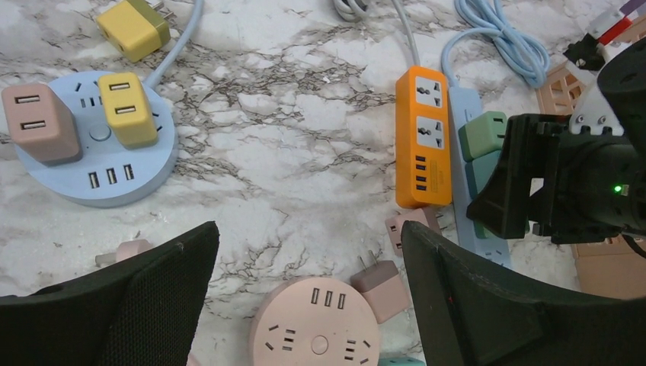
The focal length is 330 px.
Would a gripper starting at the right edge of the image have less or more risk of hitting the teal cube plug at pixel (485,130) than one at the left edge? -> more
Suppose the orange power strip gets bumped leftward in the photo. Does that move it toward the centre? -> yes
